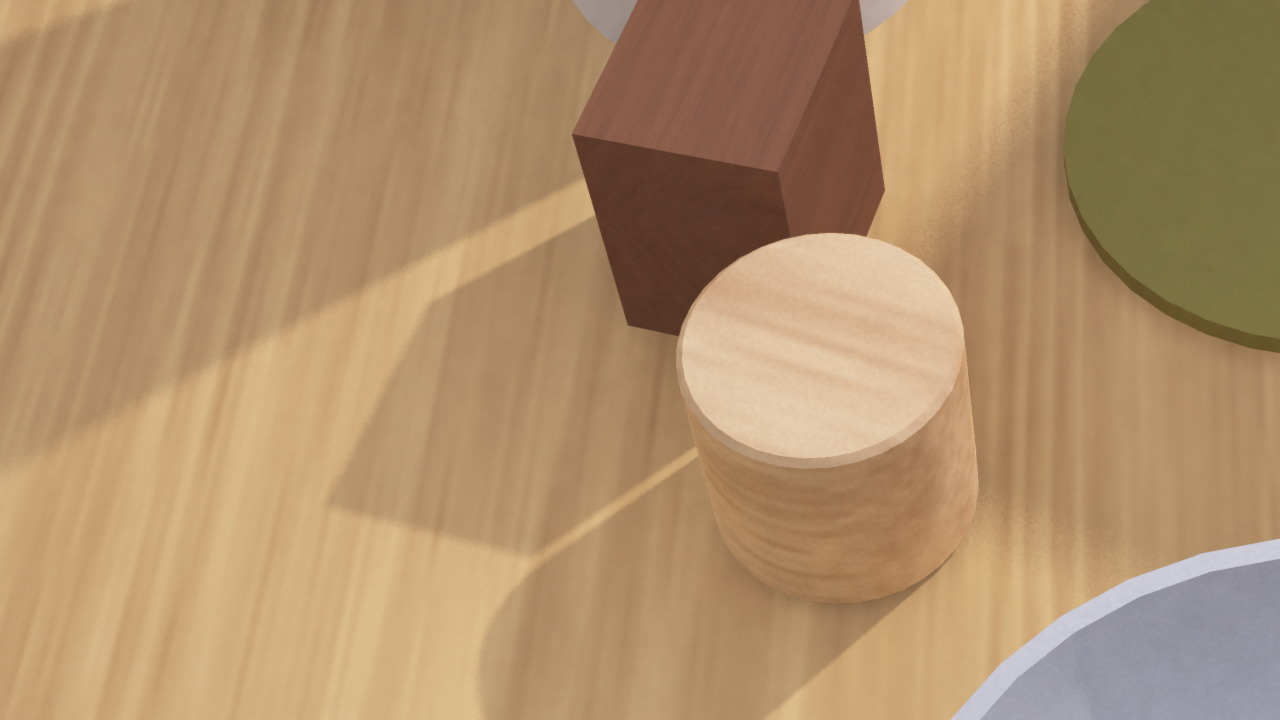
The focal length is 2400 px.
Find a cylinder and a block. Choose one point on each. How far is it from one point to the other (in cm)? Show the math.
Cylinder: at (832, 415), depth ~ 34.7 cm
Block: at (726, 141), depth ~ 36.8 cm
Difference across the image ~ 4.4 cm
Depth difference = 36.8 - 34.7 = 2.1 cm
Straight-line distance = sqrt(difference across the image**2 + depth difference**2) = sqrt(4.4**2 + 2.1**2) = 4.9 cm
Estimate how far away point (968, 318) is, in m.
0.403
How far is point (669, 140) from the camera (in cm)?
37.0
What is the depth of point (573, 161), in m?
0.438
